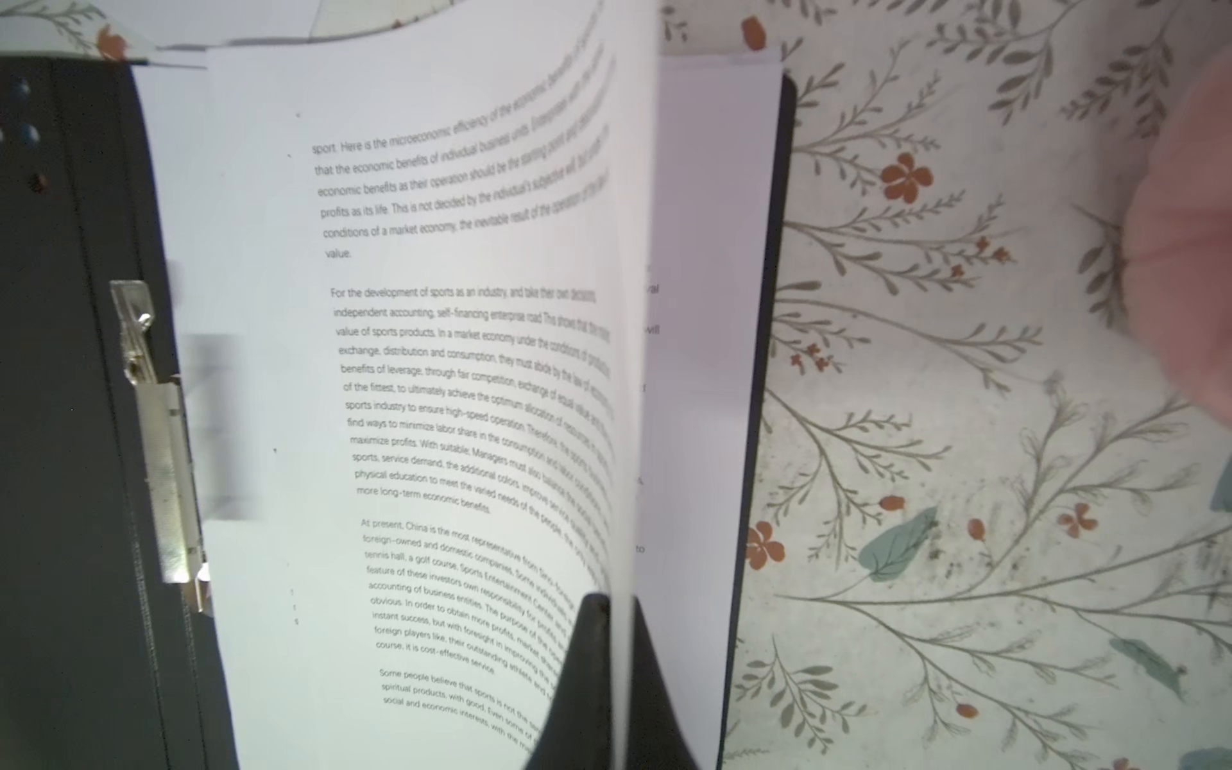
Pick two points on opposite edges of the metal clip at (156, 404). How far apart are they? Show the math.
Physical span ≈ 13.1 cm
Edges: (134, 280), (194, 611)
Apparent span = sqrt((194 - 134)^2 + (611 - 280)^2) = 336 px
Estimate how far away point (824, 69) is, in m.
0.13
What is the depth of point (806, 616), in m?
0.16
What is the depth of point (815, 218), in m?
0.14
